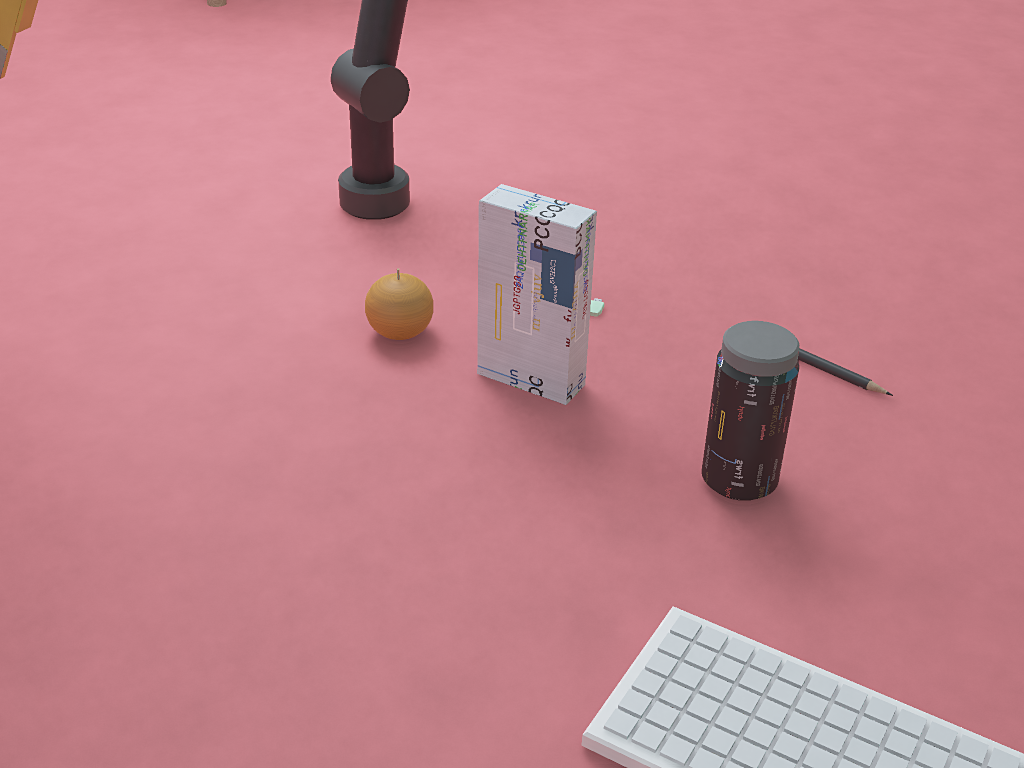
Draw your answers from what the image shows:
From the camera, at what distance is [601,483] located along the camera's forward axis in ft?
3.319

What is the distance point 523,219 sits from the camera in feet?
3.344

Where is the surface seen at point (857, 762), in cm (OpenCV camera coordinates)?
(20.7, 22.7, 77.8)

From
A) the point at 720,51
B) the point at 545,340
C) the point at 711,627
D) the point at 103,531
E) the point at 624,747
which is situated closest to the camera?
the point at 624,747

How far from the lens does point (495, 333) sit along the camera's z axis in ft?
3.591

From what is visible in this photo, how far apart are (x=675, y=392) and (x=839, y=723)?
378 millimetres

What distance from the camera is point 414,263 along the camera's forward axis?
1.285 m

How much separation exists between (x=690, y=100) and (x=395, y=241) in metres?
0.512

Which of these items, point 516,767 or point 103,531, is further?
point 103,531

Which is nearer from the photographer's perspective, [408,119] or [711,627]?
[711,627]

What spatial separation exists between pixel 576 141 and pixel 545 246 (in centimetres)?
53.8

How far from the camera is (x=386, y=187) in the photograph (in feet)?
4.402

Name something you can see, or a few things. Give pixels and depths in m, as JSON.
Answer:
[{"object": "jar", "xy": [750, 410], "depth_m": 0.943}]

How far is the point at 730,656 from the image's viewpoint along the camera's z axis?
84.5 centimetres

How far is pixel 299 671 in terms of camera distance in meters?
0.847

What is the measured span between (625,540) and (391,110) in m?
0.557

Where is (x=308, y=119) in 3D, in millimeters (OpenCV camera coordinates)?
(-245, -318, 1561)

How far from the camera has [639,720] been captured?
31.59 inches
